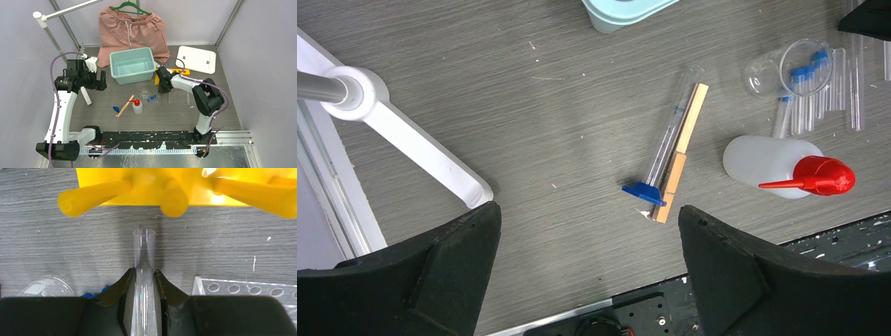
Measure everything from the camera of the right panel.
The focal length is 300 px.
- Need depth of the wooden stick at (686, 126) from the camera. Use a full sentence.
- The distance from the camera to the wooden stick at (686, 126) is 367 millimetres.
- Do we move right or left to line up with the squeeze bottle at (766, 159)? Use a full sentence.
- Relative to my fingers, the squeeze bottle at (766, 159) is on my right.
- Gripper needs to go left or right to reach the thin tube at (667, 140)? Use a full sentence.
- Horizontally, the thin tube at (667, 140) is offset from the gripper to the right.
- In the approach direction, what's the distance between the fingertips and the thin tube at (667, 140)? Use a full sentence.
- In the pointing direction, the distance still to close between the jaws and the thin tube at (667, 140) is 185 millimetres.
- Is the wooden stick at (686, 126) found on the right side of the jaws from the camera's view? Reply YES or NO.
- YES
